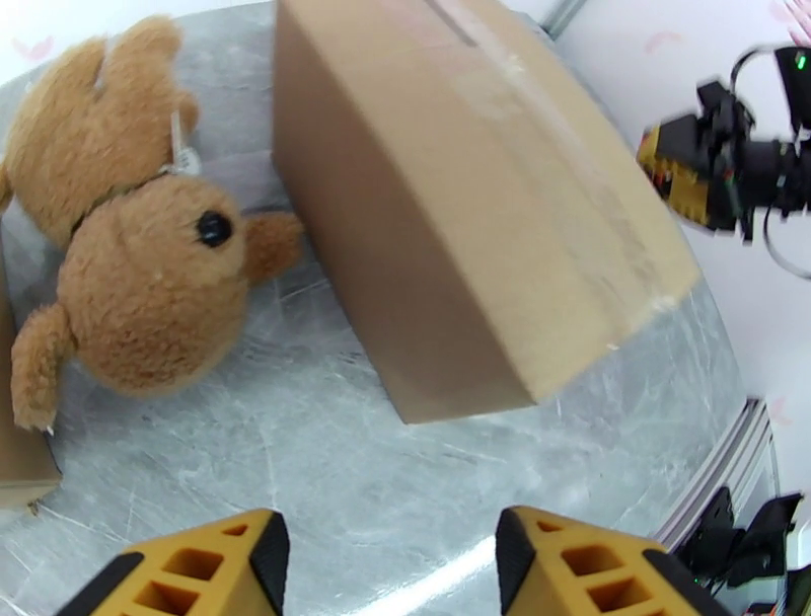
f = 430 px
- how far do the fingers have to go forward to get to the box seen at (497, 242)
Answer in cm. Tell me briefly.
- 7.9 cm.
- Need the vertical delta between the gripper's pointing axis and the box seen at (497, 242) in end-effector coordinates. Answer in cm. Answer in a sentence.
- Jog 4.1 cm up.
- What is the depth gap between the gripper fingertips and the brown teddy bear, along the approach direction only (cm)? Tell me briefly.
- Around 9.7 cm forward.
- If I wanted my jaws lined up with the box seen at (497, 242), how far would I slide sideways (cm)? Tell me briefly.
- Approximately 3.2 cm to the right.
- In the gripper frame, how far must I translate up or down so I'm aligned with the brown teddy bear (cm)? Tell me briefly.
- 3.2 cm up in the tool frame.
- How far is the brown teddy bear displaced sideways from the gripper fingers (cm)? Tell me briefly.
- Close to 10.1 cm to the left.
